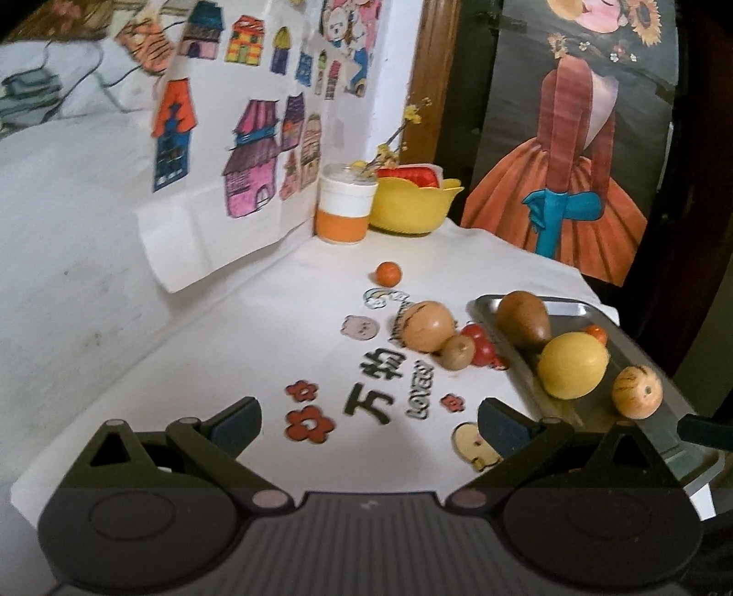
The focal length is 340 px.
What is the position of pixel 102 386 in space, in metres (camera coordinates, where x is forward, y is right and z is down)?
(0.175, -0.183, 0.046)

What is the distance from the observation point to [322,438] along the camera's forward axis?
0.644 ft

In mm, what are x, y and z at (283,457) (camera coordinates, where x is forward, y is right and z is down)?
(178, -50, 79)

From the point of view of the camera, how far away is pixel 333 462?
182 mm

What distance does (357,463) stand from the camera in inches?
7.26

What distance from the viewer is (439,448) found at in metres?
0.203

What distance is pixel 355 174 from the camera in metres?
0.466

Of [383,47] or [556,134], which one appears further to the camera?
[556,134]

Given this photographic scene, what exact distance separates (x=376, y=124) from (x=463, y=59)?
36.1 centimetres

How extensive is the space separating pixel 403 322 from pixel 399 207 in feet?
0.954

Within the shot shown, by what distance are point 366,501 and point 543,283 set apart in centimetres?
53.5

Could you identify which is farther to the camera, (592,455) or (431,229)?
(431,229)

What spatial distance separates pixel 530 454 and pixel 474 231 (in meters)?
0.672

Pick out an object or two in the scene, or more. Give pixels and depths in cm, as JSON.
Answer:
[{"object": "poster", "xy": [573, 160], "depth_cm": 75.4}, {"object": "tan fruit", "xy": [429, 325], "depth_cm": 27.9}, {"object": "small orange fruit", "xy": [388, 273], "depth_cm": 38.2}, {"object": "yellow bowl", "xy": [412, 204], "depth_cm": 51.2}, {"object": "steel tray", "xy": [577, 311], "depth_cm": 39.9}, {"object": "white-and-orange jar", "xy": [346, 206], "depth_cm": 45.7}]

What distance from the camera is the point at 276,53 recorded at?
0.763 ft

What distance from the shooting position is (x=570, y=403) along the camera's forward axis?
0.253m

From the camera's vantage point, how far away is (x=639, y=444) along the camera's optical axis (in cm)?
6.6

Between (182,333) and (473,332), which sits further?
(473,332)
